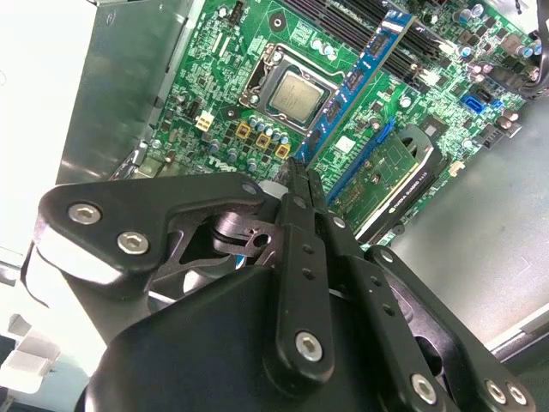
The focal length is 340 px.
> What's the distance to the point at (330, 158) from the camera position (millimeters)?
294 mm.
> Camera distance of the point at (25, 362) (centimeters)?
26.0 cm.
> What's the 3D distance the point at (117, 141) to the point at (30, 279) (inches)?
6.4 in.
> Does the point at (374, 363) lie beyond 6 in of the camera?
No.
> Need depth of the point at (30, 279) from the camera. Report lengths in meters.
0.078 m.
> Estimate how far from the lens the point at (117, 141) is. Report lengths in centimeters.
22.4 cm.
